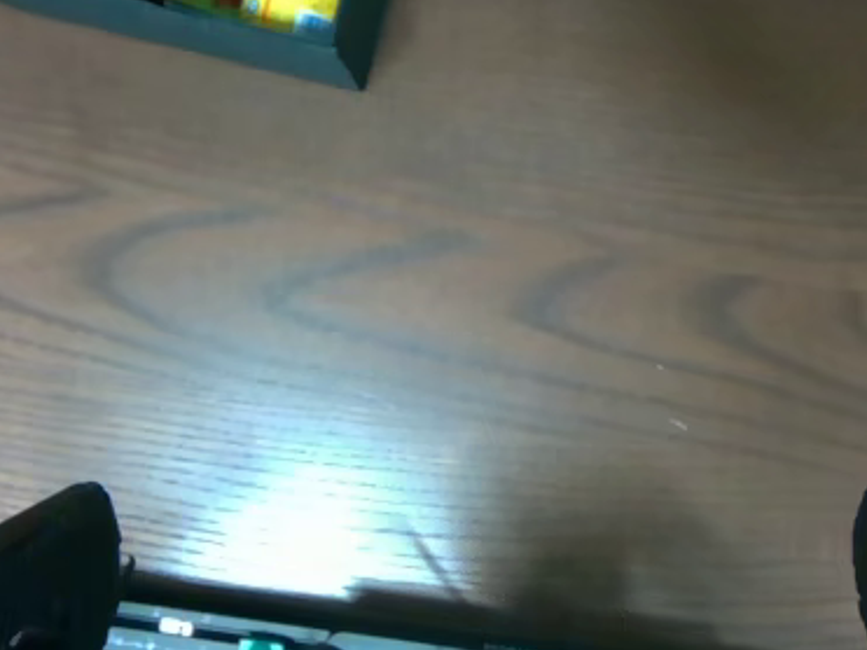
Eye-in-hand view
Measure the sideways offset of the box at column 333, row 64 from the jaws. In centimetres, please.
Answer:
My estimate is 7 cm left.
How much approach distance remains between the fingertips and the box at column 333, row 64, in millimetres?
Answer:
I'd say 304 mm.
